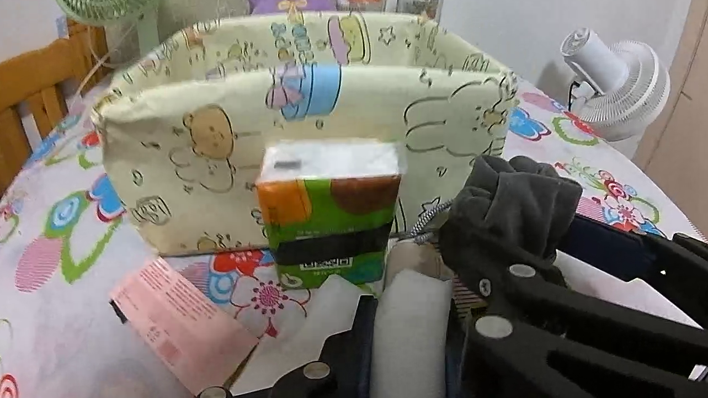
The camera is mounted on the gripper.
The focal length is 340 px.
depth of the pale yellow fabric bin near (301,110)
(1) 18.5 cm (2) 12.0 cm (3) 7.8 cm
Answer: (2)
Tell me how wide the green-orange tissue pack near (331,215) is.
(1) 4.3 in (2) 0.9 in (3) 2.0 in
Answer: (3)
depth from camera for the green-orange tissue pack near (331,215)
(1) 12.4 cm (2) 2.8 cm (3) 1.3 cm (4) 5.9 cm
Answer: (1)
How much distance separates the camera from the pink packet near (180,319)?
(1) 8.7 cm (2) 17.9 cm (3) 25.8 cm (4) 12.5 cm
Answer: (4)
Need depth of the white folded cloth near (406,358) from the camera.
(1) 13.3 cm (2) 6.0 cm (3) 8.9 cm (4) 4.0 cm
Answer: (3)
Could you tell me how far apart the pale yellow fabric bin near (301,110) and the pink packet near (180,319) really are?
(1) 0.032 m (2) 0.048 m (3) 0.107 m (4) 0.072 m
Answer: (3)
